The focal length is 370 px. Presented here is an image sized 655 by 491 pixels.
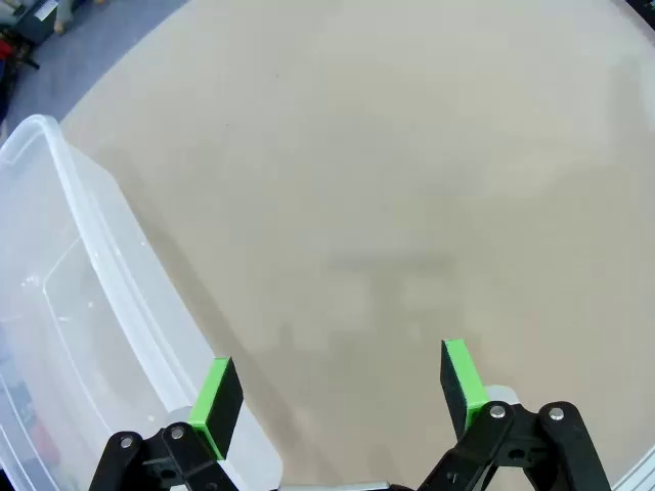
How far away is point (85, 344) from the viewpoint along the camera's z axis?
0.280 m

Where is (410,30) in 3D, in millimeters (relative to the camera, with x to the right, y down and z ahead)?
(69, -184, 266)

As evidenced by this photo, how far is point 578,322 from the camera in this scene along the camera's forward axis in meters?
0.220

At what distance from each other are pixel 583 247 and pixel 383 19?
24.3 cm

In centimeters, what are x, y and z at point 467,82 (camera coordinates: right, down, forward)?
(10.8, -13.0, 25.3)

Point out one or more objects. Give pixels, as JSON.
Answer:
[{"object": "box", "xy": [92, 275]}]

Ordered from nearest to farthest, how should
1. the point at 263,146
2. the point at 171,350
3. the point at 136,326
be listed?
1. the point at 136,326
2. the point at 171,350
3. the point at 263,146

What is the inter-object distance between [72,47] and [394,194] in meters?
2.005

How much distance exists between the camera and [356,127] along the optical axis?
10.33 inches

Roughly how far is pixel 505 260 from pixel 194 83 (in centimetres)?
29.1

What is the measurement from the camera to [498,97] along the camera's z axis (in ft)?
0.812

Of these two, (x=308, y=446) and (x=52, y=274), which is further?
(x=52, y=274)

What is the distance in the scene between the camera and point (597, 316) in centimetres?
21.7

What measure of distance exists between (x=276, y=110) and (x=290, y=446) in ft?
0.831

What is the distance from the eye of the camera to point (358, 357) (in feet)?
0.796

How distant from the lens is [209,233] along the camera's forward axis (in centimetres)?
27.1

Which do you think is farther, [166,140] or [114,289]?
[166,140]

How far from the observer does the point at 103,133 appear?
0.997 feet
